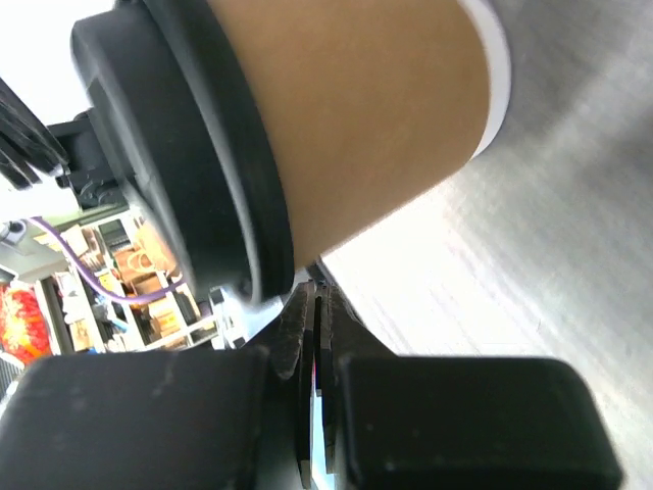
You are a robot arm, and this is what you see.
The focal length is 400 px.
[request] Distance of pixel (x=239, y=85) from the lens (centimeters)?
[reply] I'd estimate 7.0cm.
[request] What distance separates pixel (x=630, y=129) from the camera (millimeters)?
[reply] About 96mm.
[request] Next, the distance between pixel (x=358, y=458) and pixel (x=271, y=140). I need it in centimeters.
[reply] Close to 5.9cm.
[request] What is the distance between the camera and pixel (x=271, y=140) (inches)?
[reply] 2.9in, roughly.
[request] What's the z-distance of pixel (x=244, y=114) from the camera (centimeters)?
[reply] Somewhere near 7.0cm.
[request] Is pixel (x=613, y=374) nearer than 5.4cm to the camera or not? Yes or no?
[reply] no
